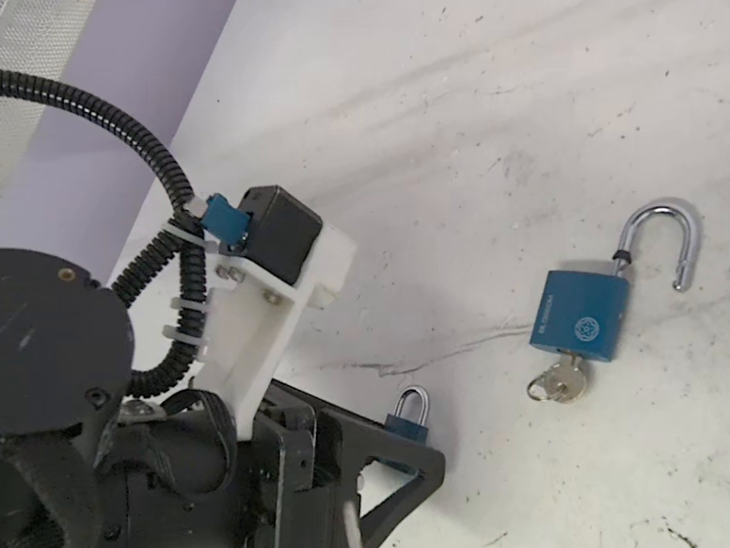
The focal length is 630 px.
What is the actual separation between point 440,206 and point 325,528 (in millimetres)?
200

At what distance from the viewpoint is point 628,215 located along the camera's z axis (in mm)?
296

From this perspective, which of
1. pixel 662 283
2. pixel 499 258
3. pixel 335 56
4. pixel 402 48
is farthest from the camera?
pixel 335 56

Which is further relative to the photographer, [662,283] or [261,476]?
[662,283]

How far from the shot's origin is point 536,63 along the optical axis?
0.365 m

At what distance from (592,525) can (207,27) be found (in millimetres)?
599

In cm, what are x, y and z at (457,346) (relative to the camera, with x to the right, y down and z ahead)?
(4.9, 3.6, 33.3)

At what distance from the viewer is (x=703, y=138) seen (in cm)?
28.6

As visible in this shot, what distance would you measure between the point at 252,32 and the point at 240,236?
423 millimetres

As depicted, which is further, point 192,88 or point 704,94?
point 192,88

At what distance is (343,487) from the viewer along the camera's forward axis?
239 millimetres

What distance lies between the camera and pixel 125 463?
0.215m

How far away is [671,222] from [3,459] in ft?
0.870

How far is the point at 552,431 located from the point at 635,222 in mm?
97

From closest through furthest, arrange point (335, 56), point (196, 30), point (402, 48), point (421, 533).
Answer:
point (421, 533)
point (402, 48)
point (335, 56)
point (196, 30)

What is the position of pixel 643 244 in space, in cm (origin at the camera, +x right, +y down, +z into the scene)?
(12.7, -1.2, 28.7)

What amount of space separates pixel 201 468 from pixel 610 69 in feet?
0.883

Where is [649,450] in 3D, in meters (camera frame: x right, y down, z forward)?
(0.117, 0.068, 0.253)

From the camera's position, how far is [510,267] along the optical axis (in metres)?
0.328

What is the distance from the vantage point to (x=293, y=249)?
246mm

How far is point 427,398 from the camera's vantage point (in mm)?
332

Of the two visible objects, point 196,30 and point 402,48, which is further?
point 196,30

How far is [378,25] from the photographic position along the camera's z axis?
478mm
